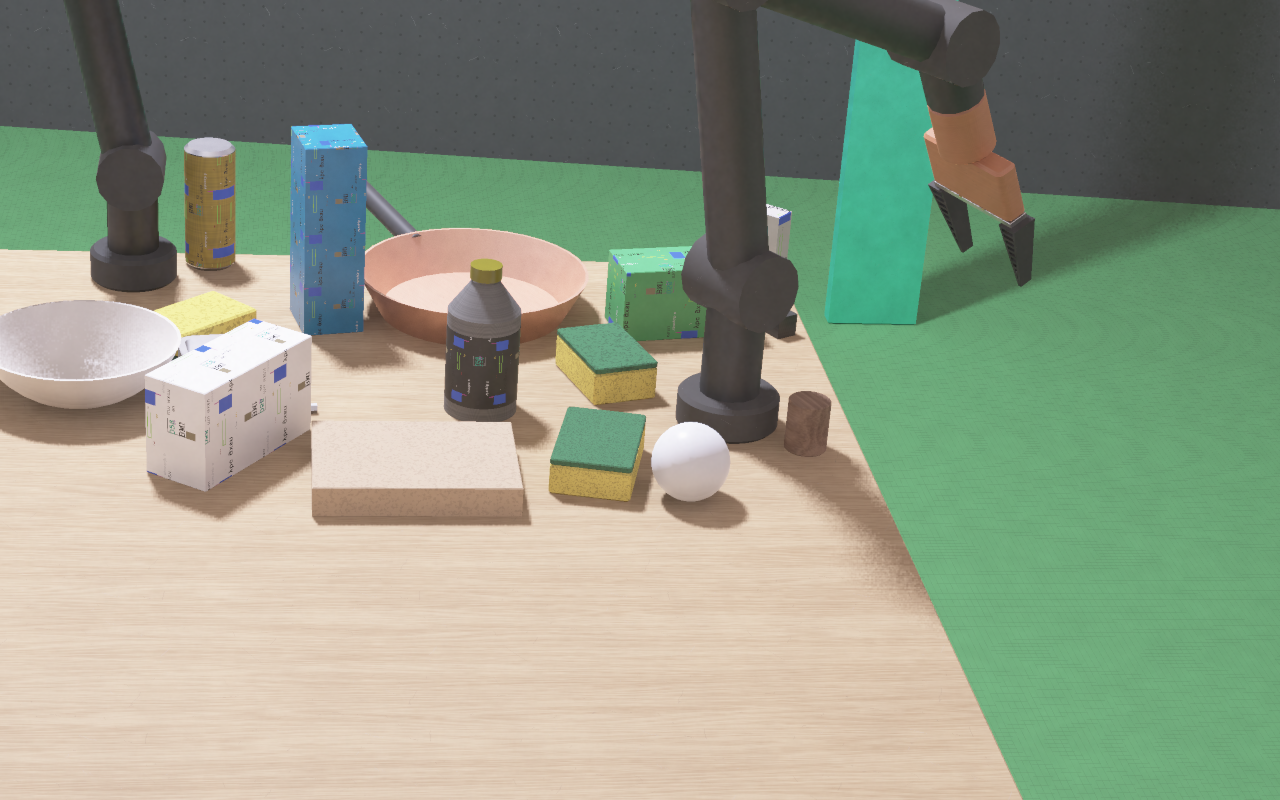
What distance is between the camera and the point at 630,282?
2.367 meters

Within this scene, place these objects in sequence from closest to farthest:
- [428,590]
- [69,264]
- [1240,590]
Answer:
[428,590] → [69,264] → [1240,590]

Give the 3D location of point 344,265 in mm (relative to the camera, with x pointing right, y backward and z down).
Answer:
(-295, -2332, -134)

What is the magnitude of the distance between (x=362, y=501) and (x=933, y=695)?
0.524 m

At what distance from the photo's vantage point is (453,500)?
2.019 m

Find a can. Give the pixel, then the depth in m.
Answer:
(210, 204), 2.451 m

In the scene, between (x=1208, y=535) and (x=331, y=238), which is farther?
(x=1208, y=535)

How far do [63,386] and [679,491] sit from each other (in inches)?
22.19

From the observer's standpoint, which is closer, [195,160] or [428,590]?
[428,590]

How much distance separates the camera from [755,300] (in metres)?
2.138

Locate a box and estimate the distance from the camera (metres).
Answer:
(327, 228), 2.309 metres

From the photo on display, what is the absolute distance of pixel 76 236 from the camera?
4958 millimetres

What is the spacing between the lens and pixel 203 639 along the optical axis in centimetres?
181.6

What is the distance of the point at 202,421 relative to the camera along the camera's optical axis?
200.7cm

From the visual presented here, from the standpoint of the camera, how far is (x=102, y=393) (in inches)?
83.58

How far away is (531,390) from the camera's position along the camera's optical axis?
2.273 m

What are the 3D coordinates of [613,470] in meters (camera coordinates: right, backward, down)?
(-0.023, -2.061, 0.062)

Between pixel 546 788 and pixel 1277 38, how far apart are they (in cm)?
427.5

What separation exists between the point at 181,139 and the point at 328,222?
132.86 inches
